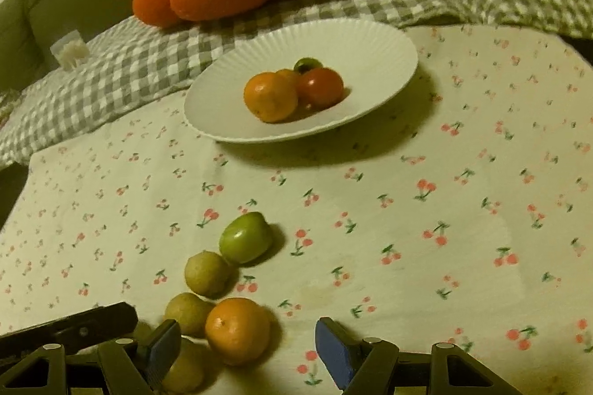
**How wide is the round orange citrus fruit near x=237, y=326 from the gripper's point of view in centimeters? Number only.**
3.5

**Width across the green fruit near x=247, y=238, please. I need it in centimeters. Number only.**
3.4

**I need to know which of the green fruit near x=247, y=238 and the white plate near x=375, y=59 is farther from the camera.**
white plate

